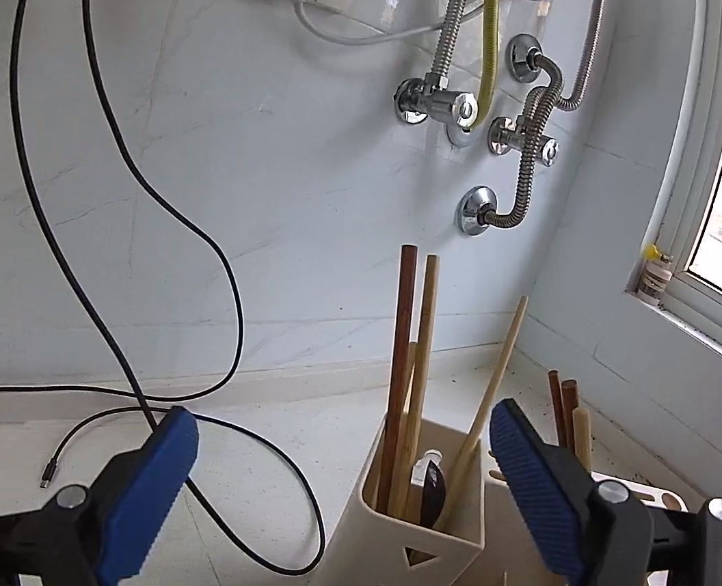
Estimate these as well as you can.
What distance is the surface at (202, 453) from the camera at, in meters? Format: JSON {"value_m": 0.350}
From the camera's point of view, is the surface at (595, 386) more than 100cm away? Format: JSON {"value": false}
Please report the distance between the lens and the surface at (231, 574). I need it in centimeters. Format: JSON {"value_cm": 24.7}
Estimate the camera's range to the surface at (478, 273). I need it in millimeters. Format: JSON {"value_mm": 565}
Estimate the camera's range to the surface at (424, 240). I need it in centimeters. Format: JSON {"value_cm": 47.9}
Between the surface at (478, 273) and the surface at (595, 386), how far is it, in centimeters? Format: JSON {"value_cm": 26.6}
